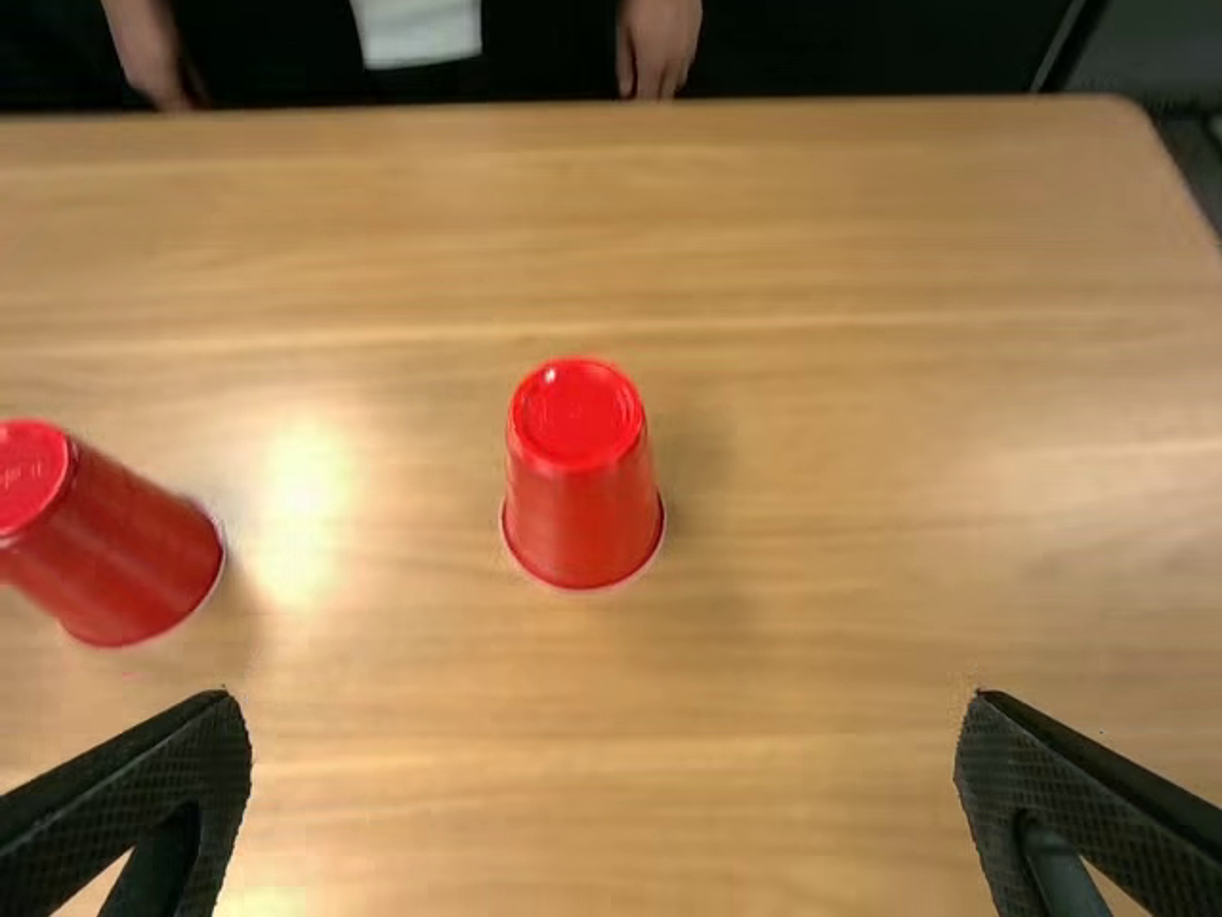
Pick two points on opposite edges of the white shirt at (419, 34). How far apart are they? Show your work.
Physical size ~ 9.5 cm
Endpoints: (361, 34), (478, 34)
Size in pixels = 478 - 361 = 117 px
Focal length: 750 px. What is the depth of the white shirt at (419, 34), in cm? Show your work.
Depth = focal length * physical size / size in pixels = 750 * 9.5 / 117 = 60.9 cm
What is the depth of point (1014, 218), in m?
0.546
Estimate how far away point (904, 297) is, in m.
0.512
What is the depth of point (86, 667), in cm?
39.8
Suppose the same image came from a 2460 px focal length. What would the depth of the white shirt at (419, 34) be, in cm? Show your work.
Depth = focal length * physical size / size in pixels = 2460 * 9.5 / 117 = 199.7 cm
